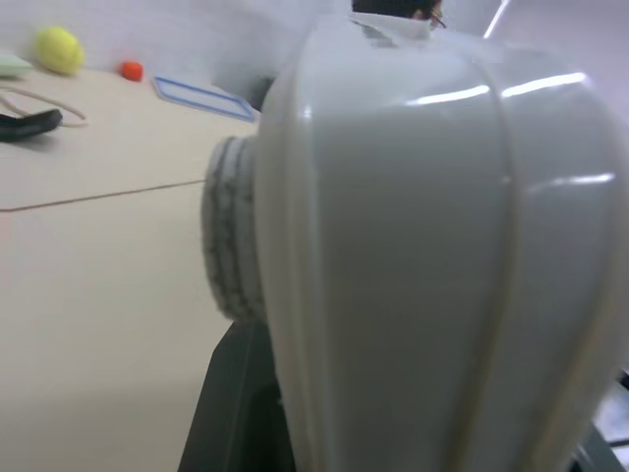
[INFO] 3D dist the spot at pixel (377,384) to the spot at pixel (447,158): 0.03 m
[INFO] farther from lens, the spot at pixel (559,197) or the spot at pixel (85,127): the spot at pixel (85,127)
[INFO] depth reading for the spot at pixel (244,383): 0.06 m
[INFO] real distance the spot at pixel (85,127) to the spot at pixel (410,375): 0.53 m
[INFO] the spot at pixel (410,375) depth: 0.05 m
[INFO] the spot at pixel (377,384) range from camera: 0.05 m
